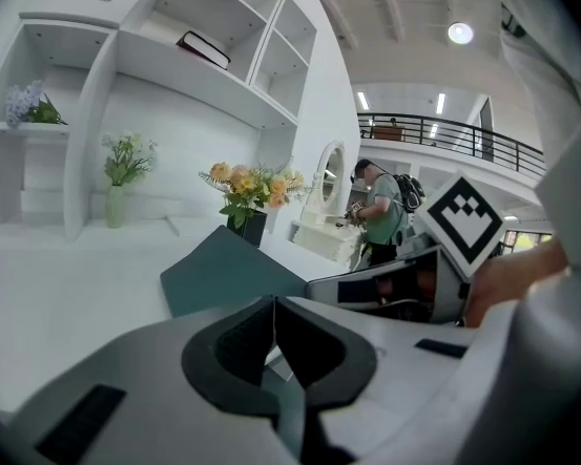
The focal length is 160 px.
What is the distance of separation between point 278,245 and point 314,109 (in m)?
1.127

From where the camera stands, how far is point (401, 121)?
11.250 ft

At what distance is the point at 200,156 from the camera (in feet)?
1.844

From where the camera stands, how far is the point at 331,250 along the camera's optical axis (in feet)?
3.814

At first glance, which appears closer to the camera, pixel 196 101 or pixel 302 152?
pixel 196 101

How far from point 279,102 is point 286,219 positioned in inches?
31.91

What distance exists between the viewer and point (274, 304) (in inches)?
4.05

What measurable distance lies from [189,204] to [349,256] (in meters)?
1.344

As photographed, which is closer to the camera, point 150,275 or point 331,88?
point 150,275

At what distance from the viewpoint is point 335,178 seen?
180.3 centimetres

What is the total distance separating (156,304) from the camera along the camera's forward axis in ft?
0.610

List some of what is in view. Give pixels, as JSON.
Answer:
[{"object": "small pale vase", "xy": [115, 205]}]

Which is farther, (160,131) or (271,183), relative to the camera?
(160,131)

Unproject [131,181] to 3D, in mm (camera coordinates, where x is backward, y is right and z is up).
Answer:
(-321, -466, 145)

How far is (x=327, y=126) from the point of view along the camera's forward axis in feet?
4.136

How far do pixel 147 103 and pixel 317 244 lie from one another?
1.266 meters

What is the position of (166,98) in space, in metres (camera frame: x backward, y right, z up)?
(-0.357, -0.445, 0.489)

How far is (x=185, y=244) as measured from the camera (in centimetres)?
39.3
